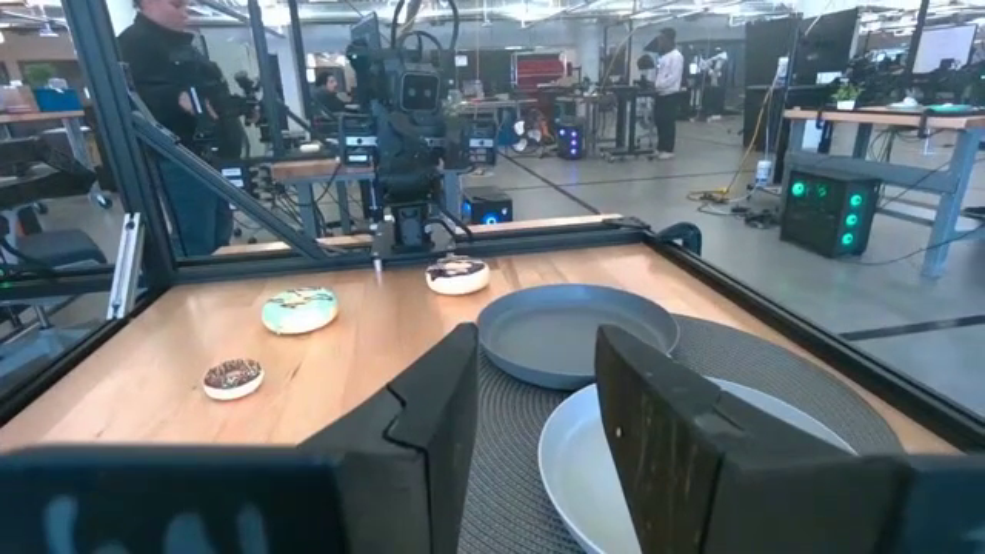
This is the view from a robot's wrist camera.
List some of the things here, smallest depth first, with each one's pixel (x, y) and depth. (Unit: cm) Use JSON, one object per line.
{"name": "gray woven placemat", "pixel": [508, 510], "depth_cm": 30.6}
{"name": "black and white donut", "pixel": [233, 379], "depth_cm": 44.4}
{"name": "chocolate sprinkle donut", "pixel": [231, 374], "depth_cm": 44.9}
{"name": "wooden workbench", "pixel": [142, 385], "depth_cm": 45.9}
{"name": "dark gray plate", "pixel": [542, 336], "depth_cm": 50.1}
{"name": "green frosted donut", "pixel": [300, 310], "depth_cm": 55.2}
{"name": "black and white donut", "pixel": [451, 274], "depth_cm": 64.4}
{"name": "potted plant", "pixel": [845, 97], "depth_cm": 243.4}
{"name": "black computer tower", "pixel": [828, 213], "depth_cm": 252.2}
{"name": "blue bin", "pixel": [48, 99], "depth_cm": 313.6}
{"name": "potted plant", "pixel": [36, 76], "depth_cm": 326.1}
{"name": "black computer tower", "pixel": [571, 131], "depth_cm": 422.6}

